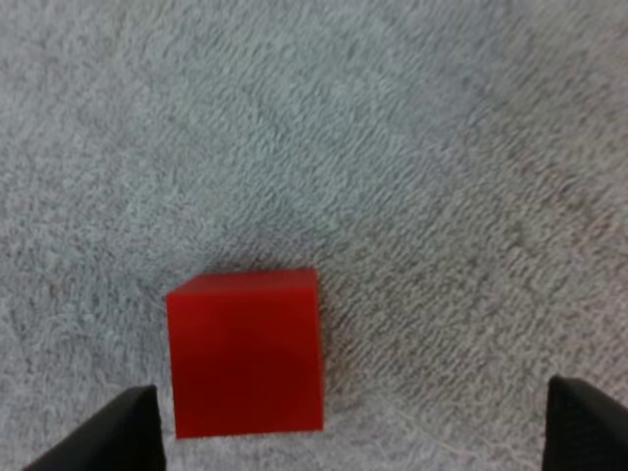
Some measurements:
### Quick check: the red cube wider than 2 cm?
Yes

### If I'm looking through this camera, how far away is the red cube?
About 15.1 cm

